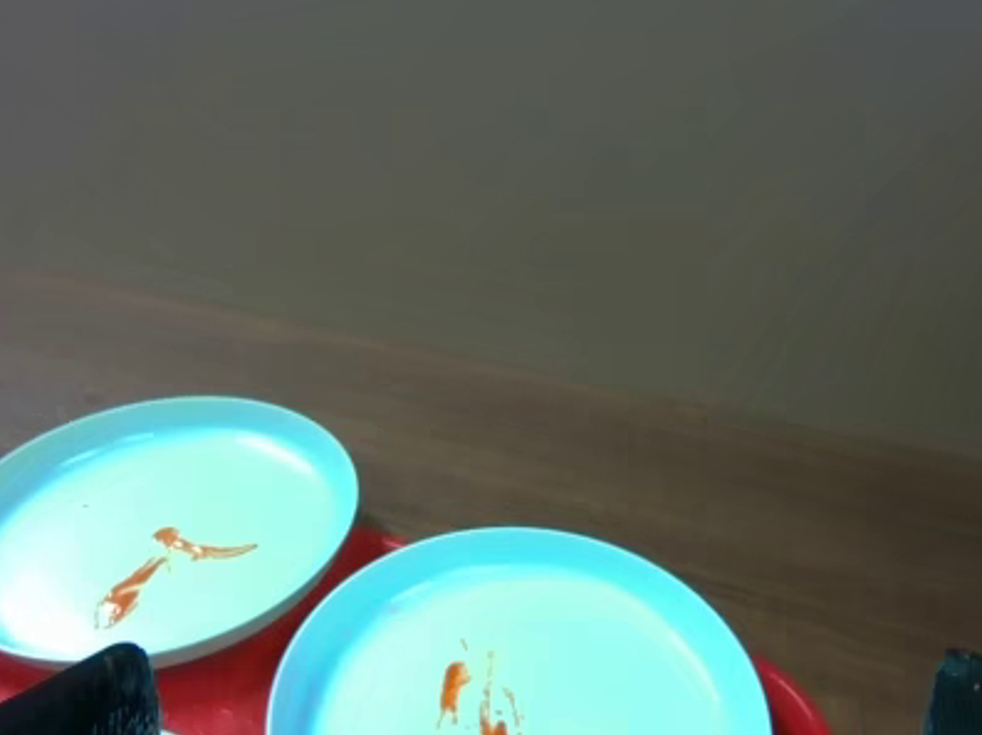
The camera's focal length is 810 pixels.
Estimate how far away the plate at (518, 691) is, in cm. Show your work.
Real span ≈ 18.6 cm
Opposite edges: (275, 683), (758, 683)
Span in the image = 758 - 275 = 483 px
Depth = focal length × real span / span in the image = 810 × 18.6 / 483 = 31.2 cm
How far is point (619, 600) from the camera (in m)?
0.365
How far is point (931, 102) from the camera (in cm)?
52.0
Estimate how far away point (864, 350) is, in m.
0.586
